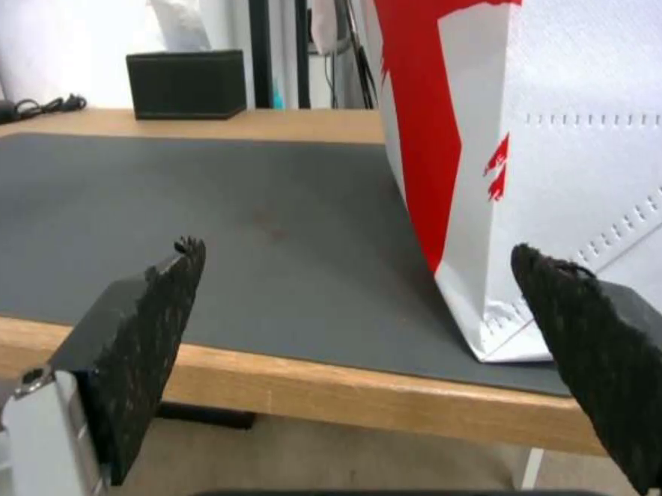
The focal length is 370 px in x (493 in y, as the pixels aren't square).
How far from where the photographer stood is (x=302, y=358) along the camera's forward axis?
0.702ft

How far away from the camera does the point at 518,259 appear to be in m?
0.117

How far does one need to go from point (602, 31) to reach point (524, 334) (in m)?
0.115

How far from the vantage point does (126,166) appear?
0.491 metres

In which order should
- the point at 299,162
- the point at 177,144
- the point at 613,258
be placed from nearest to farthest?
the point at 613,258
the point at 299,162
the point at 177,144

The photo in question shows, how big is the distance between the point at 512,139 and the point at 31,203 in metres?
0.478

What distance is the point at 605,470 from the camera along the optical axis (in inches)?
39.80

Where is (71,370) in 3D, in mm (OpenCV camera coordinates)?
(-51, 18, 70)

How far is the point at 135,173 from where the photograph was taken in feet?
1.536

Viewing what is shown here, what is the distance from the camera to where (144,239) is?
32.6 centimetres

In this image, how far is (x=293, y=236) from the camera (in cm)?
32.7

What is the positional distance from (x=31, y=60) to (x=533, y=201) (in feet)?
3.660

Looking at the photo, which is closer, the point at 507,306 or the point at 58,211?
the point at 507,306

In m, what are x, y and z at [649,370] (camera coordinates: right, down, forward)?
(0.067, 0.019, 0.075)

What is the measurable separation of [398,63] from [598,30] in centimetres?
9.4

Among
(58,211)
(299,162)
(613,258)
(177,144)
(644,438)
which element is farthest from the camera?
(177,144)

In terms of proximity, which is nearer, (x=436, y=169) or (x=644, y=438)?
(x=644, y=438)

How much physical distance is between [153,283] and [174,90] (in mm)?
718

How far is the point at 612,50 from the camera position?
159 millimetres

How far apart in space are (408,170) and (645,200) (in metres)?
0.118

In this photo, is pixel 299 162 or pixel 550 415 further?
pixel 299 162

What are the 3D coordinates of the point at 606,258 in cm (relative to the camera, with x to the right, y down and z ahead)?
(14.0, 0.4, 18.3)

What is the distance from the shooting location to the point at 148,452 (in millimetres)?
1071
